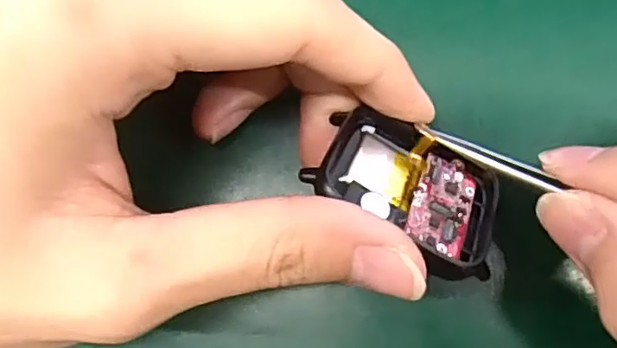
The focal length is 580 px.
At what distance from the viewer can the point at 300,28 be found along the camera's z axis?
117mm

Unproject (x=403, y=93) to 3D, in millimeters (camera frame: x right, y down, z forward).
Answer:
(23, -19, 139)

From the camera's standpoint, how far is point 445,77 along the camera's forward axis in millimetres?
163

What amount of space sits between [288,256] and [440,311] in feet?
0.190

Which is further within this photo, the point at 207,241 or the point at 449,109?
the point at 449,109

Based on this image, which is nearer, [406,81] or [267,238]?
[267,238]

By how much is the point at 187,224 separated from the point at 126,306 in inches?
0.78

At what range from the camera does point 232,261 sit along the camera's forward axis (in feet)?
0.388

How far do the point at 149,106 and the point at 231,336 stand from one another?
68 millimetres

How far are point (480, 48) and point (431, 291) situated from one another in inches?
2.73

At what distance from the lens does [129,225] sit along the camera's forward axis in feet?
0.384

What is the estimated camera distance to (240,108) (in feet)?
0.505

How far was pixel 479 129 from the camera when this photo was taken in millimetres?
160

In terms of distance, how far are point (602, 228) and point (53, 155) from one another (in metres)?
0.109

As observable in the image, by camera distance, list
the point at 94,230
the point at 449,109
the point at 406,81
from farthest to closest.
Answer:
the point at 449,109, the point at 406,81, the point at 94,230

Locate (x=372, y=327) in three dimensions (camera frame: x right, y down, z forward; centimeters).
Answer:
(1.8, 4.2, 15.7)

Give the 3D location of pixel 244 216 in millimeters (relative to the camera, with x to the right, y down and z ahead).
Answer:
(-13, 9, 120)

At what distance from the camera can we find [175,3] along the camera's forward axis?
10.3 cm

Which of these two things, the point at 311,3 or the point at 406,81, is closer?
the point at 311,3

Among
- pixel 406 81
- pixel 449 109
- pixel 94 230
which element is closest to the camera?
pixel 94 230

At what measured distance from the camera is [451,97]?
0.162 meters

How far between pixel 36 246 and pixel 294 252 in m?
0.050

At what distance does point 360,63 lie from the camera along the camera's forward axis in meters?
0.129
